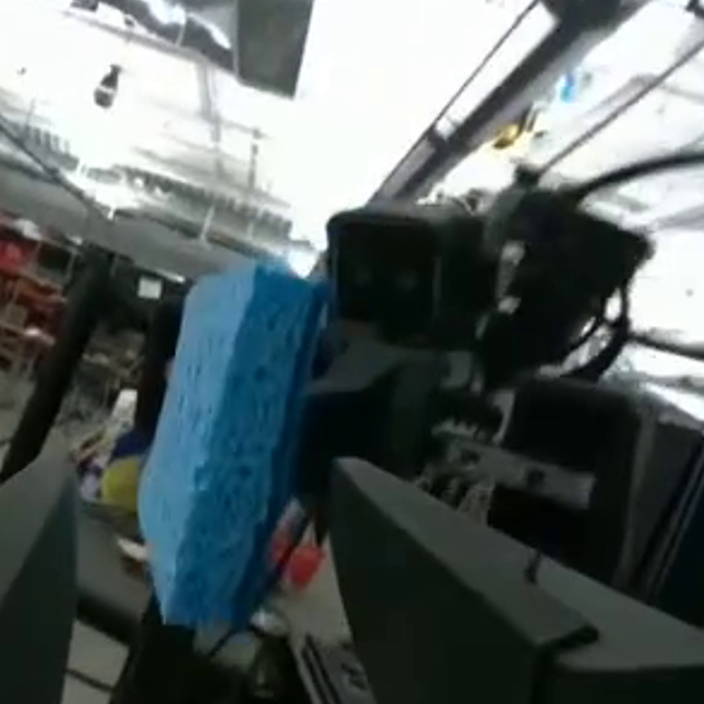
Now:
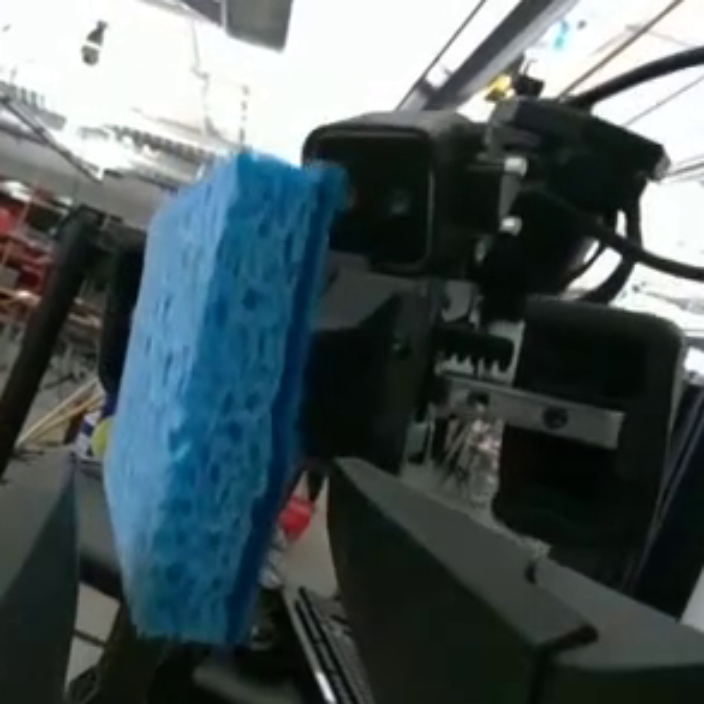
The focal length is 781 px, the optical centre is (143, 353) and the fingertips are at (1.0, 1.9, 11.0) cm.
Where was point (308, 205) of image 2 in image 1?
[305, 308]
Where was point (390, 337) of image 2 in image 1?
[391, 401]
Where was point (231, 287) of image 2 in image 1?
[246, 364]
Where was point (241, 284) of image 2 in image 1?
[253, 363]
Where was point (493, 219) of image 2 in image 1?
[491, 301]
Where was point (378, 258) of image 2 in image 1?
[388, 328]
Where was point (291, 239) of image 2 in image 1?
[291, 332]
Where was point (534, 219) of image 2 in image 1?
[533, 298]
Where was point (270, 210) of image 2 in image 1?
[277, 310]
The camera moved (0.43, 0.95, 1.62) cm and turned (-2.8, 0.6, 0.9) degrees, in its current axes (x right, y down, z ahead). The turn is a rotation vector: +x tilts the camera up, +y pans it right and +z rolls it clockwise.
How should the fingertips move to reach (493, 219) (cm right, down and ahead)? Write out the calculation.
Match in image 1: (491, 301)
Lens distortion: small
Corrected for the turn = (491, 301) rotated by (2.8, -0.6, -0.9) degrees = (482, 257)
Shift in y = 257 - 219 = 38 px
Pixels from centre = 257 - 353 = -96 px
Depth = (focal length * move down - pixels from centre * move ahead) / shift = (781 * 0.95 - (-96) * 1.62) / 38 = (741.95 - (-155.52)) / 38 = 897.47 / 38 = 23.6 cm
Right of the camera = (x - centre x) * depth / focal length = (493 - 143) * 23.6 / 781 = 10.6 cm
Down from the camera = (y - centre y) * depth / focal length = (219 - 353) * 23.6 / 781 = -4.0 cm
From the fingertips = (right, down, depth) - fingertips = (10.6, -4.0, 23.6) - (1.0, 1.9, 11.0) = (9.6, -5.9, 12.6) cm
If I closed now, would that point be between the fingertips? no
